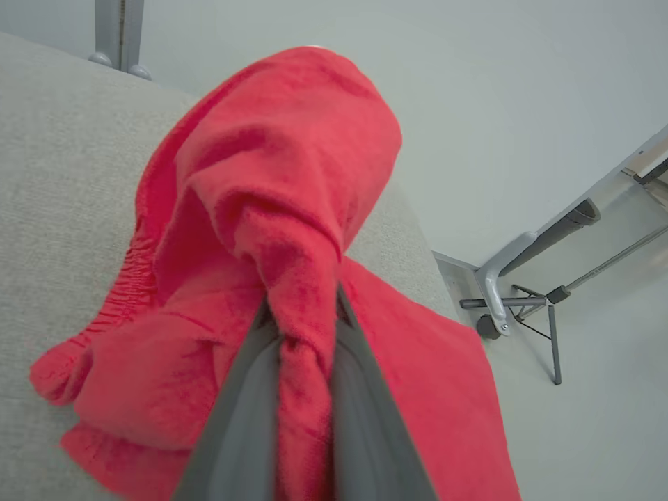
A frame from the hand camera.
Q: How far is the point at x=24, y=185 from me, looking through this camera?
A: Roughly 0.191 m.
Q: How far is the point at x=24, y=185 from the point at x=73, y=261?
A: The distance is about 0.065 m.
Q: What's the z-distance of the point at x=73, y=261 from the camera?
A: Estimated at 0.182 m.
